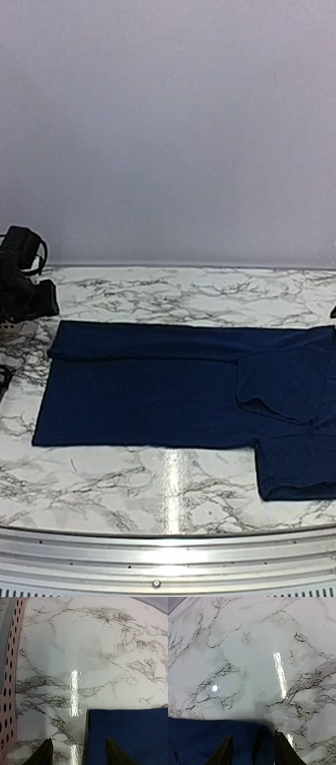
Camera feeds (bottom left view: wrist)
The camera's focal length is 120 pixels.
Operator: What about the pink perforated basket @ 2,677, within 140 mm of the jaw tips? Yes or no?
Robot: yes
